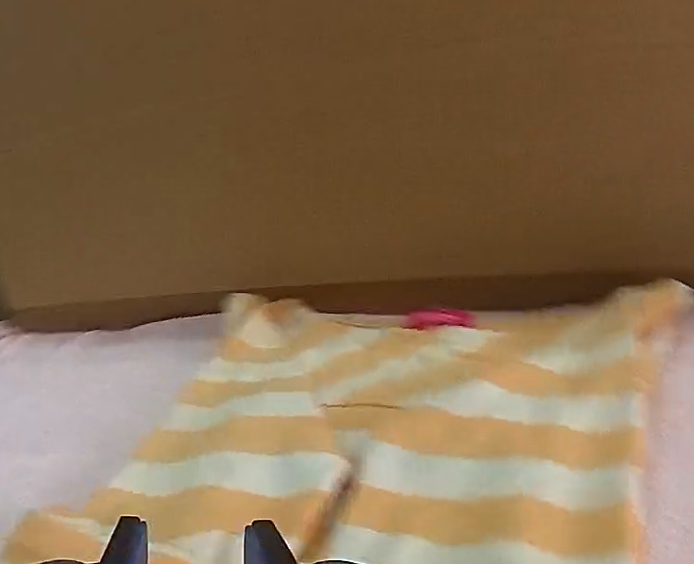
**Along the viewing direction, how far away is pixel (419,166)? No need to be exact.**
About 17 in.

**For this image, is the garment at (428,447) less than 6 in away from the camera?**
No.

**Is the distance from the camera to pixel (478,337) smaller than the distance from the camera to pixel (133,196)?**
Yes.

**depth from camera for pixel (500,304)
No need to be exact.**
About 18 in.

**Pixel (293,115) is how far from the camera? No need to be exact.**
About 18 in.

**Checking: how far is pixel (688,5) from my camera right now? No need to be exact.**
About 14 in.

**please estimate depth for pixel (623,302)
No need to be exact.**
About 15 in.

